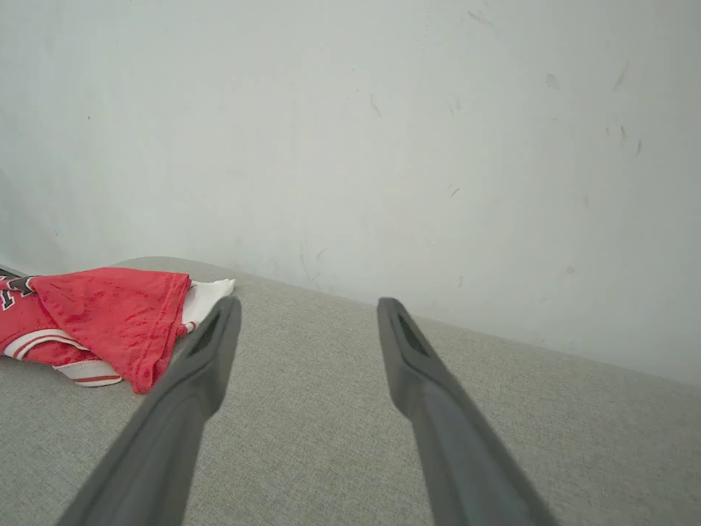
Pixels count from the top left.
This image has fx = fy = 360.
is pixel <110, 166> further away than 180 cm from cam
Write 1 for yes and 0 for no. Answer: 0
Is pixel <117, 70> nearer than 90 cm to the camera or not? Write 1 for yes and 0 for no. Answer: 1
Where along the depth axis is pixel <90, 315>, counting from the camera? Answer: ~32.0 cm
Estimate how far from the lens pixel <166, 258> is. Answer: ~58.5 cm
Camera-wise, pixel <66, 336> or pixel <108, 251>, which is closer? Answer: pixel <66, 336>
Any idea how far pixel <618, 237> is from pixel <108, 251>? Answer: ~105.1 cm
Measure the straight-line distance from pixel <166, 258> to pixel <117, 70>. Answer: ~39.2 cm
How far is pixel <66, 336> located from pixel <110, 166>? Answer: ~61.8 cm
